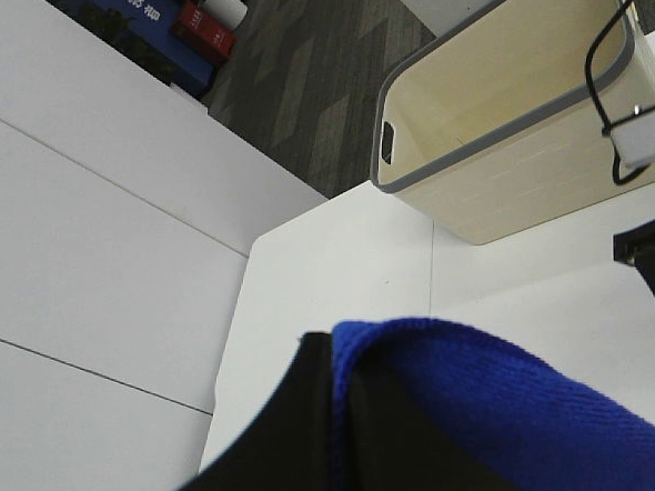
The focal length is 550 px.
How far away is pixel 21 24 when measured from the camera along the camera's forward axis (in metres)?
1.217

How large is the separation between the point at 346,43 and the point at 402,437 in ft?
11.848

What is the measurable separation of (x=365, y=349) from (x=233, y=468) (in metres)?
0.042

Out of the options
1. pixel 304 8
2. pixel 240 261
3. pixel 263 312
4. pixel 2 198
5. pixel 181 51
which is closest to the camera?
pixel 2 198

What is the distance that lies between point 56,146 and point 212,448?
71.3 centimetres

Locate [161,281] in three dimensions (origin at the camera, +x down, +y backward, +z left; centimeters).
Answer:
(8.0, -123.4, 37.1)

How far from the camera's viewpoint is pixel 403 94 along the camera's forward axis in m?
0.873

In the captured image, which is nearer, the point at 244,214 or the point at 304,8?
the point at 244,214

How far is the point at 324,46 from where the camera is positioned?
3.684 m

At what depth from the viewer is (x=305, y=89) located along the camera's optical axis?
11.760 feet

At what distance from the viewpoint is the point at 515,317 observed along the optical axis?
2.446 feet

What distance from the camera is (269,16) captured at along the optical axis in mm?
5022

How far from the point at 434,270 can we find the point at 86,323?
677 millimetres

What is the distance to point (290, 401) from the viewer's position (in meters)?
0.088

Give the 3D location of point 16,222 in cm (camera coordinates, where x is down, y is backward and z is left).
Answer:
(-4.4, -105.2, 59.0)

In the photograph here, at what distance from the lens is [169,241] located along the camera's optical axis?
1289mm

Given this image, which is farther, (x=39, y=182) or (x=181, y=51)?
(x=181, y=51)

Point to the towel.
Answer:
(490,418)
